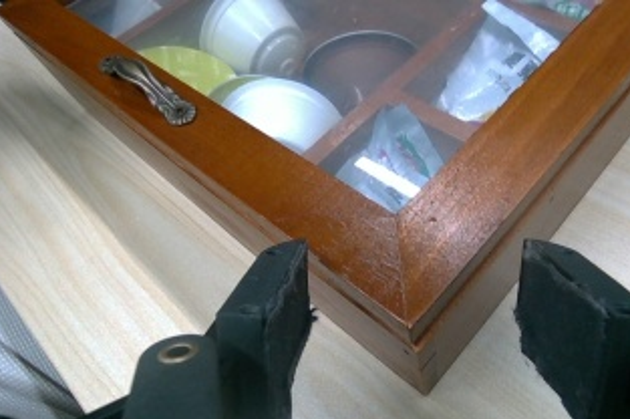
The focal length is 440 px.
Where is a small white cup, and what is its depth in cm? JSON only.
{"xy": [250, 29], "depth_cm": 20.5}
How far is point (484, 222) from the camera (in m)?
0.11
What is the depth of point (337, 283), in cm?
11.2
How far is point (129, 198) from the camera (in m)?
0.22
